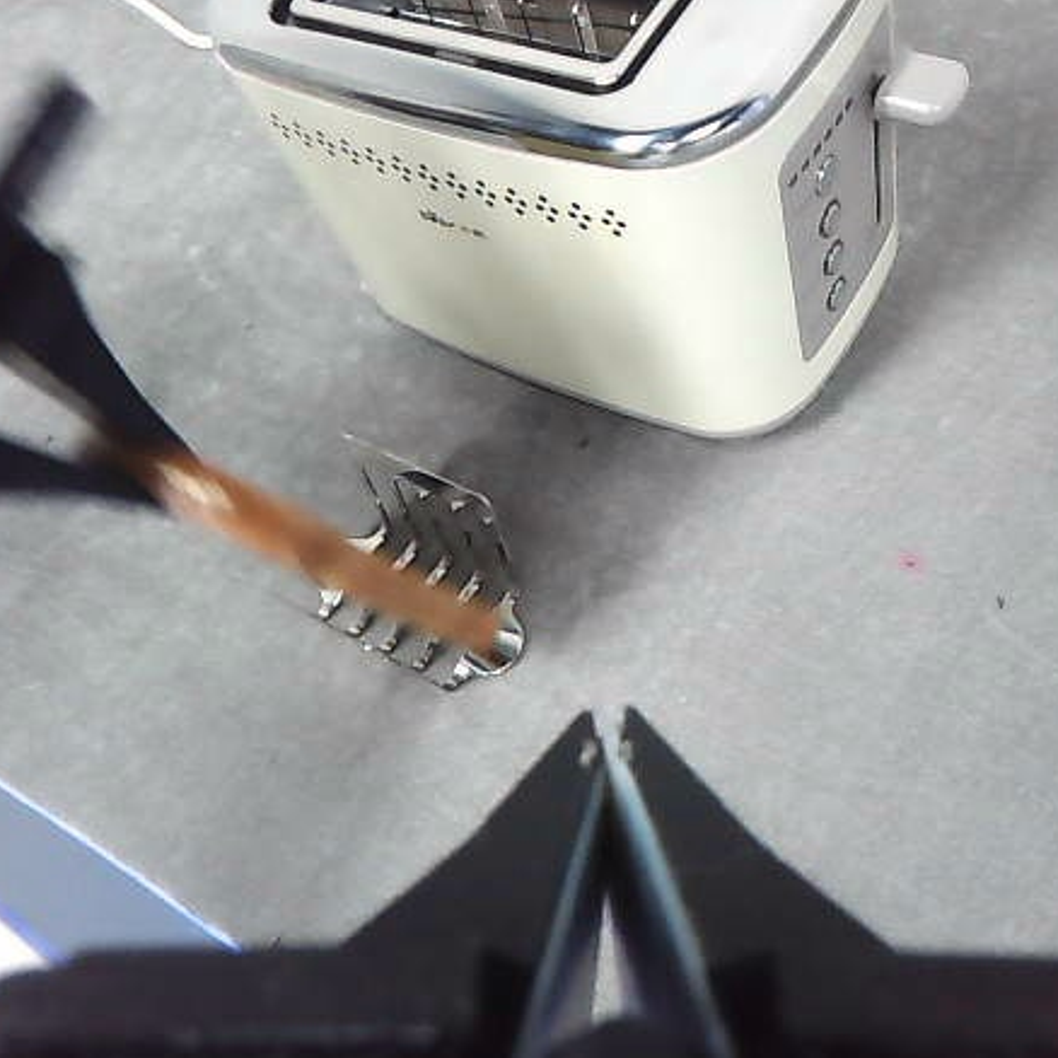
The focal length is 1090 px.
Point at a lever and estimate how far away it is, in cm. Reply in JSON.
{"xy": [923, 83], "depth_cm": 37.4}
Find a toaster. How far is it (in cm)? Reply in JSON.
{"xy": [590, 170], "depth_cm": 34.6}
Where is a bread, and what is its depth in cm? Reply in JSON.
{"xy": [315, 544], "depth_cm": 35.0}
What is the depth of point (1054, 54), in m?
0.547
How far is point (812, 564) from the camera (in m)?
0.446
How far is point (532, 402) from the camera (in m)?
0.520
